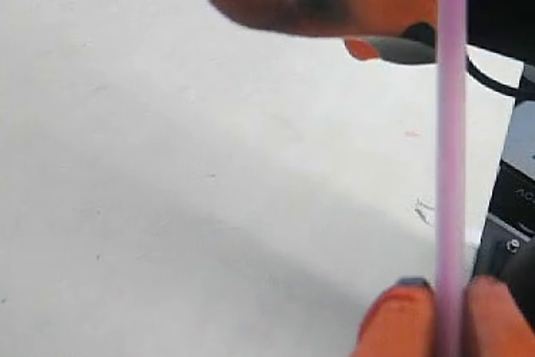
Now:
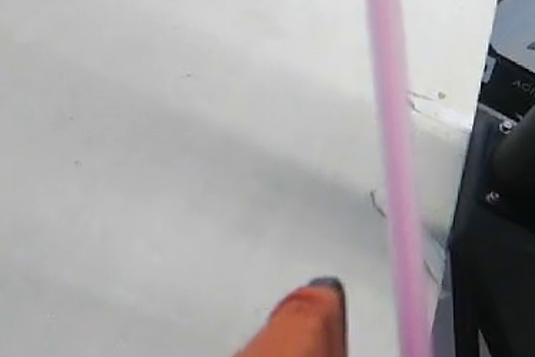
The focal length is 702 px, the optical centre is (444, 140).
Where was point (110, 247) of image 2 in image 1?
[120, 345]
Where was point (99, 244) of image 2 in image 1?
[109, 342]
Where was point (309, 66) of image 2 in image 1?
[328, 173]
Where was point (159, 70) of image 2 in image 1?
[185, 170]
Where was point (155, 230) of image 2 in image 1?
[165, 330]
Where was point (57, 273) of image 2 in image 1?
out of view
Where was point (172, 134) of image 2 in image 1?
[191, 233]
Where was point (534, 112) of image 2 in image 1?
out of view
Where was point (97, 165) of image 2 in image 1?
[117, 261]
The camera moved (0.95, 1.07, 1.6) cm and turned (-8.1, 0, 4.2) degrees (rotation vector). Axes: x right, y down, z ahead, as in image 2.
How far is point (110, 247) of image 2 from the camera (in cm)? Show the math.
In image 1: (120, 345)
Lens distortion: small
Corrected for the turn = (120, 345) rotated by (8.1, 0, -4.2) degrees = (142, 263)
Disparity in x = 142 - 110 = 32 px
Pixels from centre = 142 - 444 = -302 px
Depth = (focal length · move right - pixels from centre · move ahead) / disparity = (702 · 0.95 - (-302) · 1.6) / 32 = (666.9 - (-483.2)) / 32 = 1150.1 / 32 = 35.9 cm
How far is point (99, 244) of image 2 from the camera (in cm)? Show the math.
In image 1: (109, 342)
Lens distortion: small
Corrected for the turn = (109, 342) rotated by (8.1, 0, -4.2) degrees = (131, 261)
Disparity in x = 131 - 99 = 32 px
Pixels from centre = 131 - 444 = -313 px
Depth = (focal length · move right - pixels from centre · move ahead) / disparity = (702 · 0.95 - (-313) · 1.6) / 32 = (666.9 - (-500.8)) / 32 = 1167.7 / 32 = 36.5 cm
